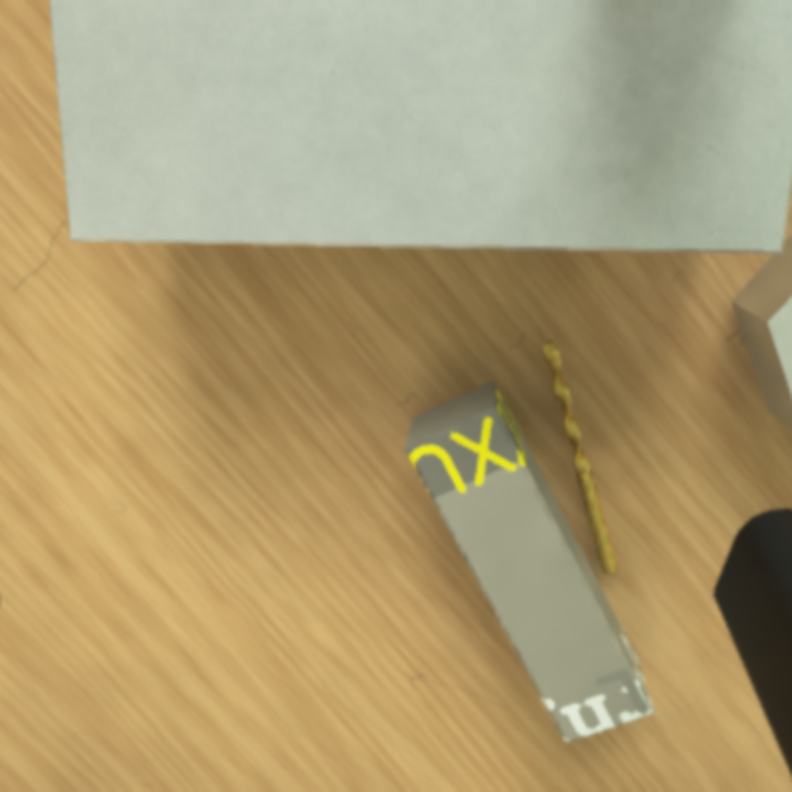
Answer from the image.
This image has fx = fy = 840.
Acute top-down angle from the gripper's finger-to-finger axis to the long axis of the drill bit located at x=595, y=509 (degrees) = 73
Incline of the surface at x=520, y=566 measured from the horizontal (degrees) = 0
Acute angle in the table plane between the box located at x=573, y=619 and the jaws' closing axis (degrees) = 62
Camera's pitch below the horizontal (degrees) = 73
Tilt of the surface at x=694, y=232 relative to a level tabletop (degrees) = 0
